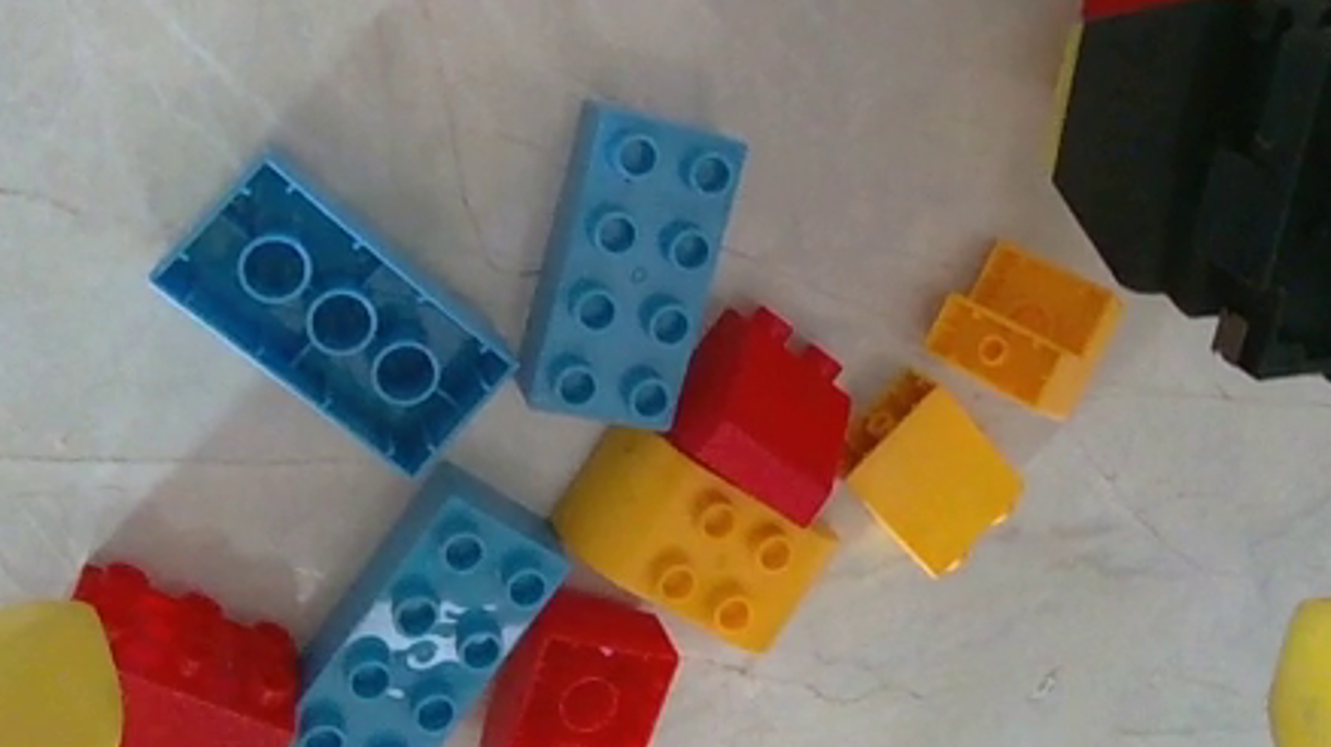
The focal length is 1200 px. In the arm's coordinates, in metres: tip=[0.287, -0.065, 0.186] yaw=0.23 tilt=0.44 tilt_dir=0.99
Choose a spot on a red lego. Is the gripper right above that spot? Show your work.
Red lego: at (205, 678)
Spot straight below the gripper: (442, 290)
Error right in the image ~ -0.049 m
Error up in the image ~ -0.073 m
Image right, in the arm's axes = (cos(yaw), sin(yaw)) = (cos(0.23), sin(0.23)) = (0.974, 0.228)
Image up, in the arm's axes = (-sin(yaw), cos(yaw)) = (-0.228, 0.974)
Move = error right * image right + error up * image up = -0.049 * (0.974, 0.228) + (-0.073) * (-0.228, 0.974) = (-0.031, -0.082) m
New position = tip + move = (0.287, -0.065) + (-0.031, -0.082) = (0.256, -0.147) m
Distance to move = sqrt((-0.031)**2 + (-0.082)**2) = 0.088 m
Lined up (within 0.02 m)? 0.088 >= 0.02, so no
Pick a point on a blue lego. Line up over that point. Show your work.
Blue lego: at (651, 180)
Spot straight below the gripper: (442, 290)
Error right in the image ~ 0.042 m
Error up in the image ~ 0.019 m
Image right, in the arm's axes = (cos(yaw), sin(yaw)) = (cos(0.23), sin(0.23)) = (0.974, 0.228)
Image up, in the arm's axes = (-sin(yaw), cos(yaw)) = (-0.228, 0.974)
Move = error right * image right + error up * image up = 0.042 * (0.974, 0.228) + 0.019 * (-0.228, 0.974) = (0.037, 0.028) m
New position = tip + move = (0.287, -0.065) + (0.037, 0.028) = (0.324, -0.037) m
Distance to move = sqrt(0.037**2 + 0.028**2) = 0.046 m
Lined up before moving (within 0.02 m)? 0.046 >= 0.02, so no
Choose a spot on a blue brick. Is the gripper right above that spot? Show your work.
Blue brick: at (299, 286)
Spot straight below the gripper: (442, 290)
Error right in the image ~ -0.026 m
Error up in the image ~ 0.002 m
Image right, in the arm's axes = (cos(yaw), sin(yaw)) = (cos(0.23), sin(0.23)) = (0.974, 0.228)
Image up, in the arm's axes = (-sin(yaw), cos(yaw)) = (-0.228, 0.974)
Move = error right * image right + error up * image up = -0.026 * (0.974, 0.228) + 0.002 * (-0.228, 0.974) = (-0.026, -0.004) m
New position = tip + move = (0.287, -0.065) + (-0.026, -0.004) = (0.261, -0.069) m
Distance to move = sqrt((-0.026)**2 + (-0.004)**2) = 0.026 m
Lined up (within 0.02 m)? 0.026 >= 0.02, so no
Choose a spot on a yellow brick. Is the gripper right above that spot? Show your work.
Yellow brick: at (651, 520)
Spot straight below the gripper: (442, 290)
Error right in the image ~ 0.042 m
Error up in the image ~ -0.056 m
Image right, in the arm's axes = (cos(yaw), sin(yaw)) = (cos(0.23), sin(0.23)) = (0.974, 0.228)
Image up, in the arm's axes = (-sin(yaw), cos(yaw)) = (-0.228, 0.974)
Move = error right * image right + error up * image up = 0.042 * (0.974, 0.228) + (-0.056) * (-0.228, 0.974) = (0.054, -0.045) m
New position = tip + move = (0.287, -0.065) + (0.054, -0.045) = (0.341, -0.110) m
Distance to move = sqrt(0.054**2 + (-0.045)**2) = 0.070 m
Lined up (within 0.02 m)? 0.070 >= 0.02, so no
